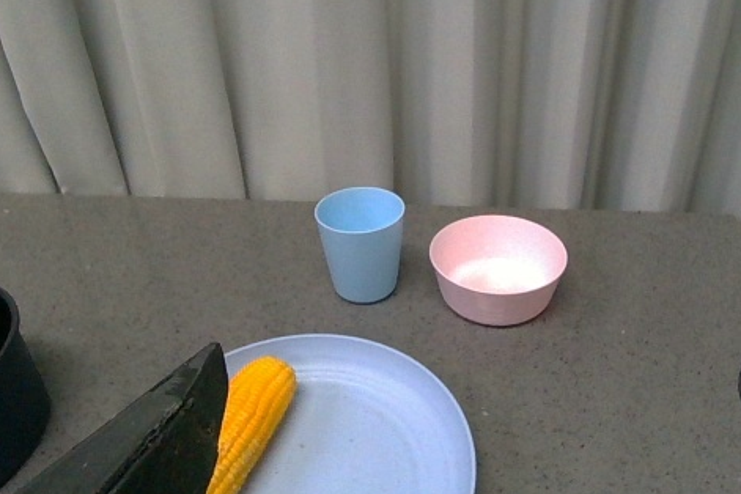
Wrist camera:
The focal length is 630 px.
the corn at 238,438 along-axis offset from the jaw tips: 18.5 centimetres
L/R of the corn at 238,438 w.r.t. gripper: left
